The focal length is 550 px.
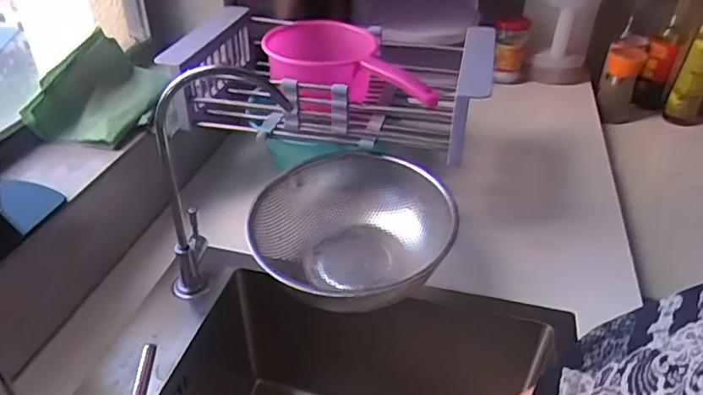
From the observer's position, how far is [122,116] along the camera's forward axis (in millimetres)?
651

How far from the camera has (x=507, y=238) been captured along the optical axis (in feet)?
2.348

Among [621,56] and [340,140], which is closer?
[340,140]

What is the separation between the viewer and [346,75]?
65.8 centimetres

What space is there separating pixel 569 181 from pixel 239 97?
23.62 inches

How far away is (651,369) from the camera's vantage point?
289 mm

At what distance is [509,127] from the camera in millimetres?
942

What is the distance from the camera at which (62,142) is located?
2.065ft

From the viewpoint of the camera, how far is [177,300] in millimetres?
611

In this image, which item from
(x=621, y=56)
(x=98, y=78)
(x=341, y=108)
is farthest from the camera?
(x=621, y=56)

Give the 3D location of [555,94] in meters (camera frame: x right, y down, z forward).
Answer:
(0.375, -0.189, 1.012)

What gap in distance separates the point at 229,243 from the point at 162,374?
0.973 ft

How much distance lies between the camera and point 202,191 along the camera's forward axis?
2.447ft

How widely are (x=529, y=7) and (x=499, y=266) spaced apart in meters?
0.434

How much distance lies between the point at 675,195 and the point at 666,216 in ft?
0.137

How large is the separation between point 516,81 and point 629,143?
0.230 m

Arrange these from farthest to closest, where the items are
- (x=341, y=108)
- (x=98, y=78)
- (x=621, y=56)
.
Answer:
(x=621, y=56) > (x=98, y=78) > (x=341, y=108)

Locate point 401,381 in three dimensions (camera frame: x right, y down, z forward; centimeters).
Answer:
(6.0, 22.1, 65.9)

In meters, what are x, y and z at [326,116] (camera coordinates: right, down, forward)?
(-0.029, -0.094, 0.640)

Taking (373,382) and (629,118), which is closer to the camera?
(373,382)

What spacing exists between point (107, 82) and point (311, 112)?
27.4 cm

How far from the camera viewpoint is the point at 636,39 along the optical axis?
3.166 ft

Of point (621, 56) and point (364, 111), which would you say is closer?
point (364, 111)
